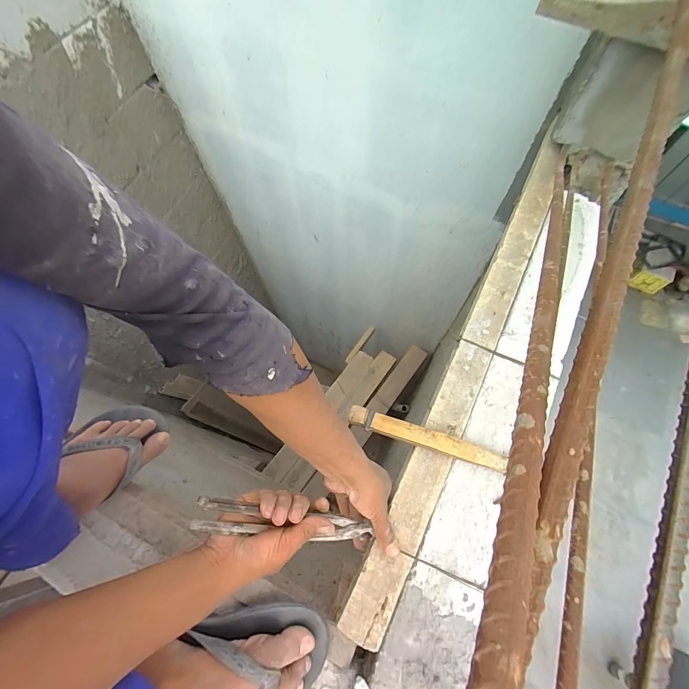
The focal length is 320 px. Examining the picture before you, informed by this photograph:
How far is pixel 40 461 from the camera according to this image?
24.6 centimetres

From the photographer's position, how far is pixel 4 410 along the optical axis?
7.53 inches

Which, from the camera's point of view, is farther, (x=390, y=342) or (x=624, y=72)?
(x=390, y=342)

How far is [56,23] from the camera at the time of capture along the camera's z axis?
2.839 ft

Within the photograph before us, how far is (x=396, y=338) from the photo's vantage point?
74.92 inches

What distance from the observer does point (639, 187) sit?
18.1cm

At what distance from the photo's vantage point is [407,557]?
15.89 inches

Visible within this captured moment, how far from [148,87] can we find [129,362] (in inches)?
44.79

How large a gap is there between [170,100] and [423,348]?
1.600 meters

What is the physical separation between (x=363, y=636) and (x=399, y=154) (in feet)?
3.696

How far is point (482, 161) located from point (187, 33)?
3.162 feet

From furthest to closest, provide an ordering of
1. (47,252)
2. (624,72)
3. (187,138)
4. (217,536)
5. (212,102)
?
(187,138) > (212,102) > (624,72) > (217,536) > (47,252)

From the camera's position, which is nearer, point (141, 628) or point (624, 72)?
point (141, 628)

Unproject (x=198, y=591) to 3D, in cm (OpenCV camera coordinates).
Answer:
(-14.1, 23.9, 30.9)

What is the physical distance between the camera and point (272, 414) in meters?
0.307

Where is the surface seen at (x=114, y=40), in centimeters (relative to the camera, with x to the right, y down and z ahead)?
(-72.5, -95.6, 100.2)

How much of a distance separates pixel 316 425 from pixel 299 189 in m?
1.234

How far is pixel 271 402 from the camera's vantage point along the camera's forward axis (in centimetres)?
29.7

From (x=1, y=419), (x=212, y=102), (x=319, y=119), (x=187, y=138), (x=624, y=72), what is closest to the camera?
(x=1, y=419)

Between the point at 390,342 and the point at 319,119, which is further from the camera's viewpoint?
the point at 390,342

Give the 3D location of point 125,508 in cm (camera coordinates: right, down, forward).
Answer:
(-31.0, 23.1, 45.1)

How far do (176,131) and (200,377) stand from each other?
52.02 inches

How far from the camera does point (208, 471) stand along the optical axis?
1.074 meters
